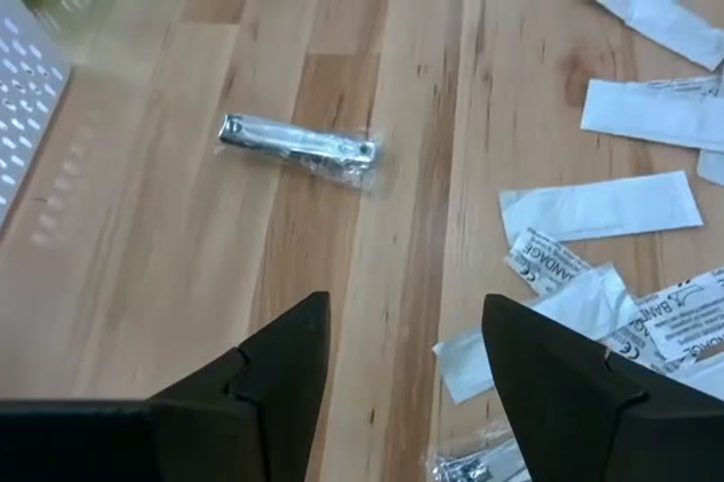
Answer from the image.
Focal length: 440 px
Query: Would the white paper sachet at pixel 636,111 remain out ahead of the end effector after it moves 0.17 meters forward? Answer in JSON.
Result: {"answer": false}
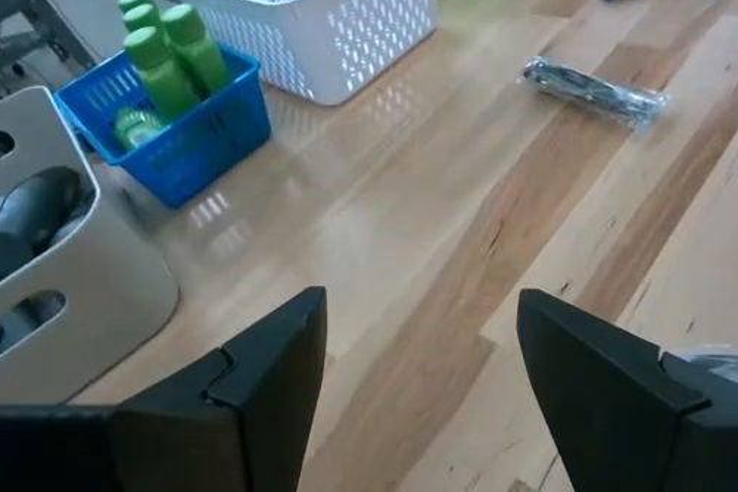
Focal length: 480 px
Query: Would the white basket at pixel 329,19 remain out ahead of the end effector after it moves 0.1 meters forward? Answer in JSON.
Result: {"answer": true}
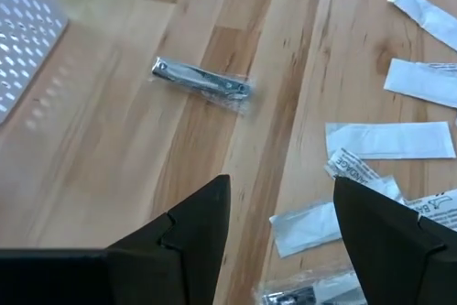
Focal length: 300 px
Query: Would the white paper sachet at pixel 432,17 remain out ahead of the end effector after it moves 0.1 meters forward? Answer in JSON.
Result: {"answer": true}
